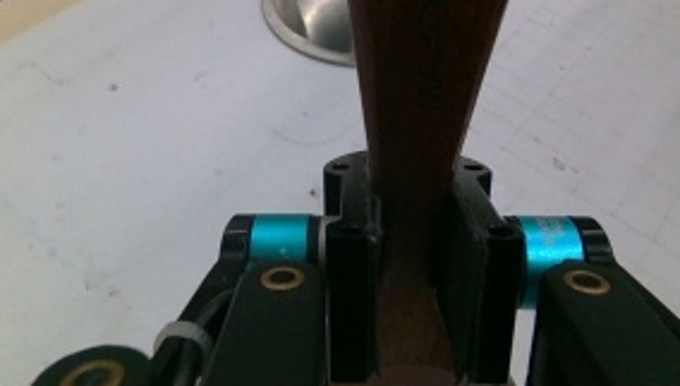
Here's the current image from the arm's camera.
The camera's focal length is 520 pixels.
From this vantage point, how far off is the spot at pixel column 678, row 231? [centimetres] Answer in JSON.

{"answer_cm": 28}

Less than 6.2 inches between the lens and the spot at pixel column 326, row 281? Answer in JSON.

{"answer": true}

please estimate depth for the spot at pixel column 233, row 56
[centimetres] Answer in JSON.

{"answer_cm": 35}

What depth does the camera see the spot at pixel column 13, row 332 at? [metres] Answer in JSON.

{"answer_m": 0.25}

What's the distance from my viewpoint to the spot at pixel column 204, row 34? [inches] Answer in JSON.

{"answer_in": 14}

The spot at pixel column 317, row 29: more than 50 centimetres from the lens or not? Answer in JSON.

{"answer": false}

